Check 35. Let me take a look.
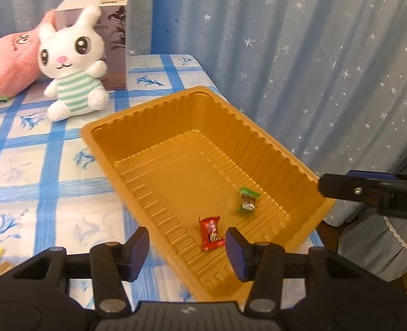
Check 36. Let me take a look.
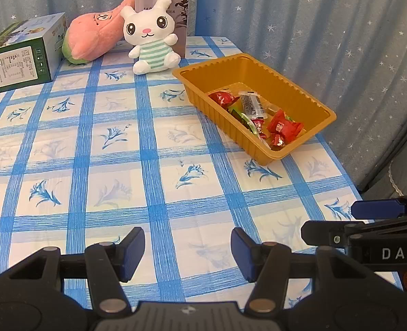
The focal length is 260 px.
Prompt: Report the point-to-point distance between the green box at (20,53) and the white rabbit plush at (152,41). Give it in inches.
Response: 13 inches

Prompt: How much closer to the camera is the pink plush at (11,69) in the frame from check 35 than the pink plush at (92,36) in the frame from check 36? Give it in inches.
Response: 7 inches

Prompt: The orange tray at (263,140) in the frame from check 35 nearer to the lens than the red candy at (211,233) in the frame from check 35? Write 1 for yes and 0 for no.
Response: 0

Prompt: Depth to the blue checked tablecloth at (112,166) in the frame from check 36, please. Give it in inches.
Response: 15 inches

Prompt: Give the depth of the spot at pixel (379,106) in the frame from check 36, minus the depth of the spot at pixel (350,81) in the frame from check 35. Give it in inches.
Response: 10 inches

